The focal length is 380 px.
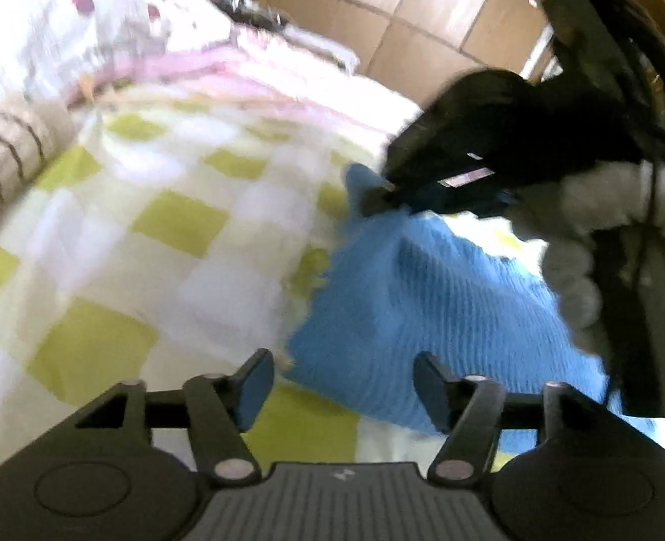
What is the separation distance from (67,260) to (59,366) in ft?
0.227

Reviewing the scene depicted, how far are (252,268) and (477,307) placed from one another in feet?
0.526

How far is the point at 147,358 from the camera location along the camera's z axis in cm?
16.3

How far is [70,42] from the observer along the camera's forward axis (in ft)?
0.879

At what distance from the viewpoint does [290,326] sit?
212mm

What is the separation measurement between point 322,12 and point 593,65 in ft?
7.512

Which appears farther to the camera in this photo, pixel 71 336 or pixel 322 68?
pixel 322 68

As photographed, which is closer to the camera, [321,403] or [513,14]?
[321,403]

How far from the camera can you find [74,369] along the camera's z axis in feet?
0.461

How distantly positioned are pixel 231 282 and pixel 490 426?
0.176 metres

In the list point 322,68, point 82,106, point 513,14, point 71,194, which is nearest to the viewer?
point 71,194

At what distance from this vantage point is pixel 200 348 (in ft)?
0.591

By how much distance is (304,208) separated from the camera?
1.019ft

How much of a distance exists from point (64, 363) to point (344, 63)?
1.374 meters

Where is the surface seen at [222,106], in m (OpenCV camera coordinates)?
(-0.154, -0.229, 0.474)

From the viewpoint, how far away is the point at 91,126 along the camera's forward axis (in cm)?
27.2

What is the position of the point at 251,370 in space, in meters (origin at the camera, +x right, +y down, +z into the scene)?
(-0.025, 0.030, 0.110)

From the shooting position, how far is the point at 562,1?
0.304 ft

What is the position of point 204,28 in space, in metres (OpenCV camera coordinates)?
(-0.239, -0.445, 0.560)

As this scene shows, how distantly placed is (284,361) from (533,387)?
0.571 ft

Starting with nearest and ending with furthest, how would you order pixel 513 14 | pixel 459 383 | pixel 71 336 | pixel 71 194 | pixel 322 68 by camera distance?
1. pixel 459 383
2. pixel 71 336
3. pixel 71 194
4. pixel 322 68
5. pixel 513 14

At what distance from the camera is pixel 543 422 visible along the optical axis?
0.072m

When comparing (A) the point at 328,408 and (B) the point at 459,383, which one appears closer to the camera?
(B) the point at 459,383
